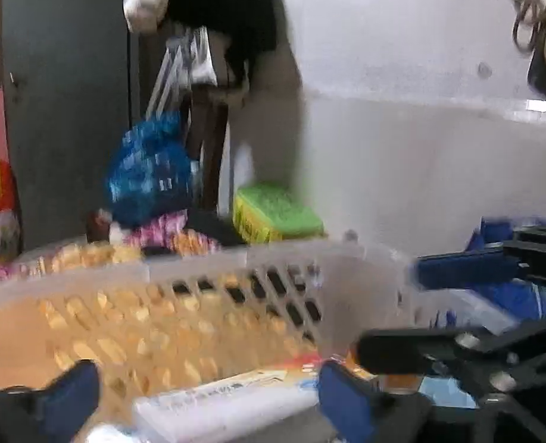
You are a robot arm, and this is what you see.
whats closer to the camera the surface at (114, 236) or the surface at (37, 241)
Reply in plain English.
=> Closer: the surface at (114, 236)
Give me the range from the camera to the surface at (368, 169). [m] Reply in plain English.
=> 1.071 m.
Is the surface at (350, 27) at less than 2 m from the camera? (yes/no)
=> Yes.
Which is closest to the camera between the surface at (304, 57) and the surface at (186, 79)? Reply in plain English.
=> Pretty sure it's the surface at (304, 57).
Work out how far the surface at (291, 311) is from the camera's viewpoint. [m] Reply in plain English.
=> Its depth is about 0.295 m.
